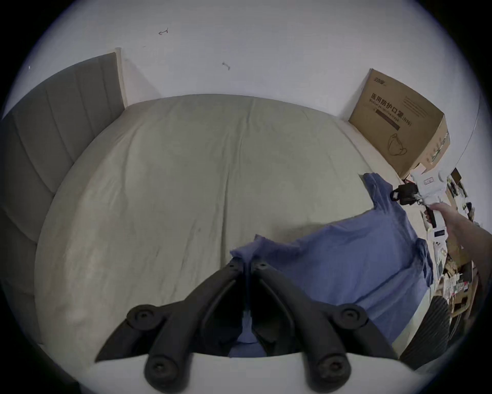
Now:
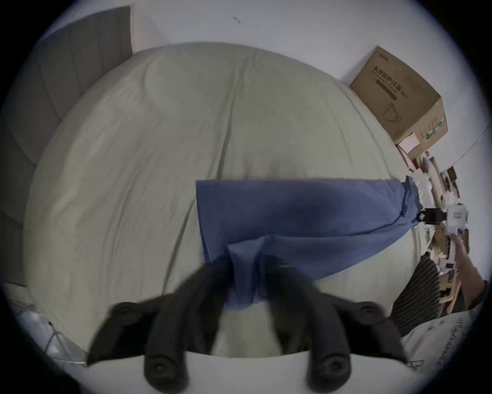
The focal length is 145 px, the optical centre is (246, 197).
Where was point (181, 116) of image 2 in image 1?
[167, 250]
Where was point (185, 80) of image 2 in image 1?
[168, 174]
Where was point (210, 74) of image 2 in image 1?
[197, 159]
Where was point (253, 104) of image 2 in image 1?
[249, 217]
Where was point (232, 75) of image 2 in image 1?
[224, 157]
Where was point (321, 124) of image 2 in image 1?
[330, 217]
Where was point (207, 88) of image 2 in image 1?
[194, 191]
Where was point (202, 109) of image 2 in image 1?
[188, 237]
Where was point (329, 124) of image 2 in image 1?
[339, 211]
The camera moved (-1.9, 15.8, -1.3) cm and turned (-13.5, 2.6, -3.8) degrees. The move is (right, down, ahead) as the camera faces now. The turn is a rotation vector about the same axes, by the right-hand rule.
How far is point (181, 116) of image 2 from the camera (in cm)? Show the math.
Same point in image 1: (167, 250)
Lens distortion: too large to triangulate
Estimated depth ≈ 20.0 cm
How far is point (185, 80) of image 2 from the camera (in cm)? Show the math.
Same point in image 1: (168, 174)
Lens distortion: too large to triangulate
Estimated depth ≈ 24.9 cm
